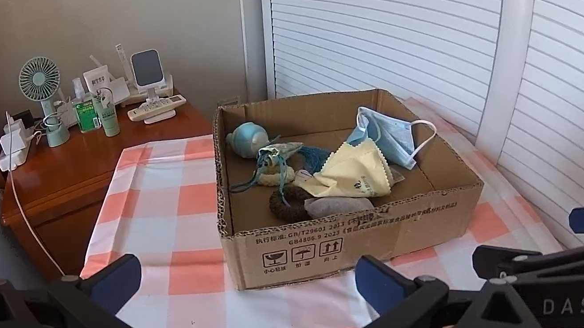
distance between the cardboard box at (x=425, y=210) and the wooden nightstand at (x=64, y=183): 59.2 centimetres
length estimate for the pale yellow cloth at (x=356, y=171): 11.0 centimetres
the blue face mask depth: 39.0 centimetres
the wooden nightstand observed depth: 56.4 centimetres
distance between the blue face mask at (x=388, y=133) and the pale yellow cloth at (x=356, y=171): 8.4 centimetres
